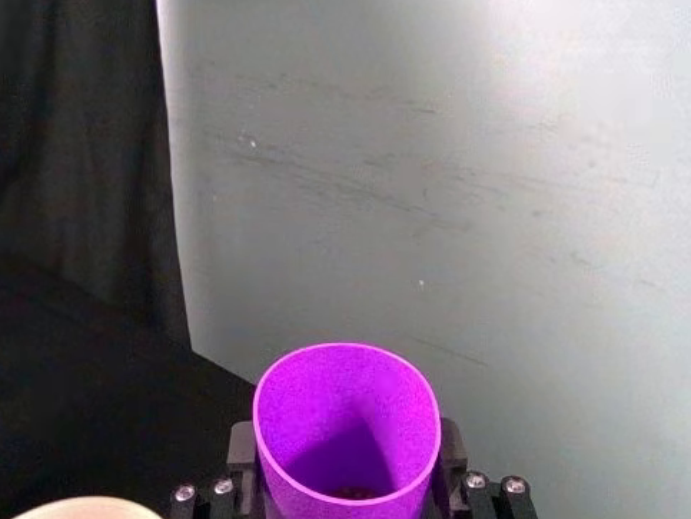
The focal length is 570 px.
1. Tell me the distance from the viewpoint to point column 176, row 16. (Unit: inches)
35.7 inches.
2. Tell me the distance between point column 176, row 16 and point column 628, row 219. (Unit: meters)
0.745 meters.
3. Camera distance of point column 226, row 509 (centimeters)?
13.5 centimeters.
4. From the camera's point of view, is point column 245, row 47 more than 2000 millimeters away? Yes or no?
No.
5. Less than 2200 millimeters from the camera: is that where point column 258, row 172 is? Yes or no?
Yes.
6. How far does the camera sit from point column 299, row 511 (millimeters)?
141 millimeters.
